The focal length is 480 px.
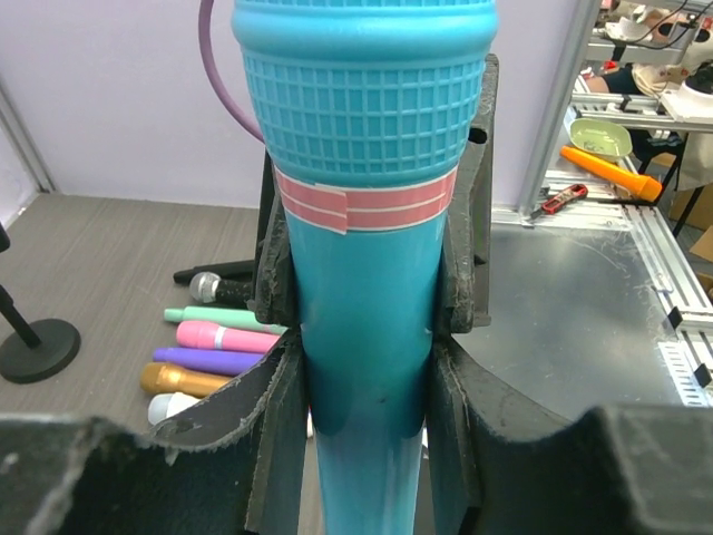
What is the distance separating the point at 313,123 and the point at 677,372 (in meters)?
0.838

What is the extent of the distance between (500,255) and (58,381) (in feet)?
2.462

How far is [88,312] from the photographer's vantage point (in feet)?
2.610

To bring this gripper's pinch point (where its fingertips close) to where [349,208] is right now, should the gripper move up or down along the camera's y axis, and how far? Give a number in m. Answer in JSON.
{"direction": "up", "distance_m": 0.029}

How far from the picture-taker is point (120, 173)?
1.021 meters

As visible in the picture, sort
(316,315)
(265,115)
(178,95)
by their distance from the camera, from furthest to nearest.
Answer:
(178,95)
(316,315)
(265,115)

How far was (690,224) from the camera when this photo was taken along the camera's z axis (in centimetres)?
177.1

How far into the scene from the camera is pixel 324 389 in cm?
11.7

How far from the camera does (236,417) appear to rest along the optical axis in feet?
0.252

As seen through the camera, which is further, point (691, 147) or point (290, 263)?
point (691, 147)

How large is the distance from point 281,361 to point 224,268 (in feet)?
2.460

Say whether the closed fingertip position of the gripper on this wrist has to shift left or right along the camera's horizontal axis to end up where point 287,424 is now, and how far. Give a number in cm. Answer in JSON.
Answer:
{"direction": "left", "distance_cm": 1.8}

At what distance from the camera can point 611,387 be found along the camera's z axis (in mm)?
699

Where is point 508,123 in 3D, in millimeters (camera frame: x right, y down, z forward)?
(281, -266, 876)

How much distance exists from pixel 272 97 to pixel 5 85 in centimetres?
108.4

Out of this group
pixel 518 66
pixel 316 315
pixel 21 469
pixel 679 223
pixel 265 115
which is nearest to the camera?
pixel 21 469

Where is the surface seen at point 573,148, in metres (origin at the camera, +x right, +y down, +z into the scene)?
(0.510, -0.279, 1.107)

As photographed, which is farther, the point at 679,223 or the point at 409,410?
the point at 679,223

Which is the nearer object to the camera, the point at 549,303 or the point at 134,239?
the point at 549,303

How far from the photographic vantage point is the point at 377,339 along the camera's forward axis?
0.104 metres

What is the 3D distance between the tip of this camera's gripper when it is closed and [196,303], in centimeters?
71.5

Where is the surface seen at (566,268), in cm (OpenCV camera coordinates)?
(39.3, 0.1, 88.0)

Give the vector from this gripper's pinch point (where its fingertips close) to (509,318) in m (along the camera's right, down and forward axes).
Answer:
(0.252, 0.066, 0.643)

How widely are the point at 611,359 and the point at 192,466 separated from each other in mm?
812

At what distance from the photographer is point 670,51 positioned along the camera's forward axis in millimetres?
862

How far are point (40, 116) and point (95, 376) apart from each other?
552 mm

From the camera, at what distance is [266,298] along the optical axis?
10.4 cm
